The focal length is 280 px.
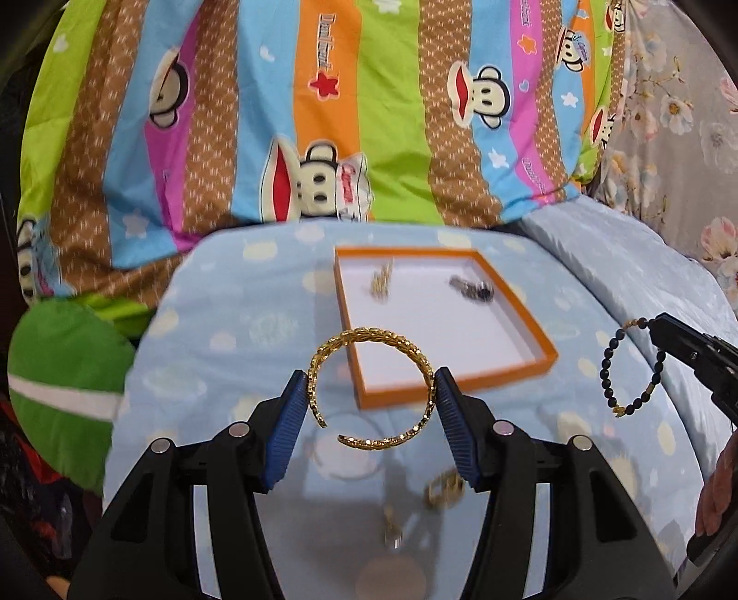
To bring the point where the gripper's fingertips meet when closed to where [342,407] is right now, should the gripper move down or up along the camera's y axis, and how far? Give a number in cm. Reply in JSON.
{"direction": "down", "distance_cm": 5.3}

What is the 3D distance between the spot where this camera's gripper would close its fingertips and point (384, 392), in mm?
86

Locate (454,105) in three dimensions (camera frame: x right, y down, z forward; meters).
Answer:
(0.199, -0.454, 0.527)

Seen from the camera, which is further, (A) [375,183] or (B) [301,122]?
(A) [375,183]

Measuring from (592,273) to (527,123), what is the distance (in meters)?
0.503

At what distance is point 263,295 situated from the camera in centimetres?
31.3

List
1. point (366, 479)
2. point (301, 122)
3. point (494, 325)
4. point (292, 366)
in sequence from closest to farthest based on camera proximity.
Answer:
point (366, 479) → point (292, 366) → point (494, 325) → point (301, 122)

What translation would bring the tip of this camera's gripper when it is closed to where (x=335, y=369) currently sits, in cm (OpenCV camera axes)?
(-3.0, 2.8, 11.9)

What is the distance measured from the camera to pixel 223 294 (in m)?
0.306

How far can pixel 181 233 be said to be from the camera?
0.460 meters

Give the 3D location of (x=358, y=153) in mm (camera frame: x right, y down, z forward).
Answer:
(-21, -283, 497)

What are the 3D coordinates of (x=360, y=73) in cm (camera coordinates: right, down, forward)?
(-1.7, -47.4, 45.6)

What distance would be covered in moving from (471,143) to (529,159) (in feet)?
0.714

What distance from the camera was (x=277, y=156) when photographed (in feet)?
1.459

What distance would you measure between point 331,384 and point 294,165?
15.19 inches

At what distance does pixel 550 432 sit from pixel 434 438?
4.71 inches

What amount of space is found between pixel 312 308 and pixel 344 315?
0.047 metres

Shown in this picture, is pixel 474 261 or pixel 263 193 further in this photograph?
pixel 263 193

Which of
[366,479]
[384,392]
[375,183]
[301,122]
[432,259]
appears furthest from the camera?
[375,183]

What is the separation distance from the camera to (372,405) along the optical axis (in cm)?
22.0

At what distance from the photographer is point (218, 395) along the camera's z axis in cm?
21.1

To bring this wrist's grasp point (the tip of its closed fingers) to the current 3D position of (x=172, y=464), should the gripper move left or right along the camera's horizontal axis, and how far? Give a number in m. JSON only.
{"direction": "left", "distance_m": 0.054}

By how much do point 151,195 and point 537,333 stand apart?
0.656 m

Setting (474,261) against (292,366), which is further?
(474,261)

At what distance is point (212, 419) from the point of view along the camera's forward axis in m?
0.193

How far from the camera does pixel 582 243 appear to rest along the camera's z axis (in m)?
0.476

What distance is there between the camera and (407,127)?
50.9cm
